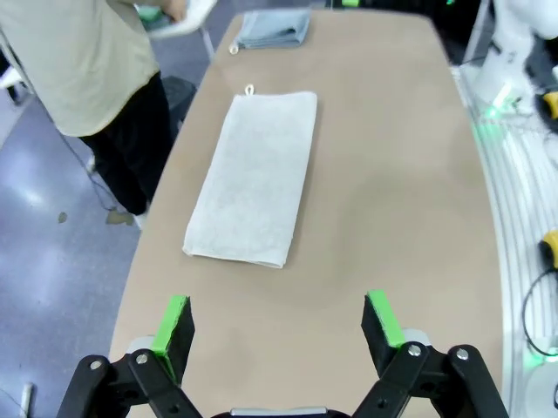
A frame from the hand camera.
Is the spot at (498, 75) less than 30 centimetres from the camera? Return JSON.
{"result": false}
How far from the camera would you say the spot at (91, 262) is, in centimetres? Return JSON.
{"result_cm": 152}
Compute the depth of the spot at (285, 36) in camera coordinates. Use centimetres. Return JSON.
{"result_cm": 71}
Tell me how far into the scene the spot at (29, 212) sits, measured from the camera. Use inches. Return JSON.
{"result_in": 69}
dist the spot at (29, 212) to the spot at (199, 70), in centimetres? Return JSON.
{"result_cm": 164}
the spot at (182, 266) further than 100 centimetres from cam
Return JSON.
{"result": false}
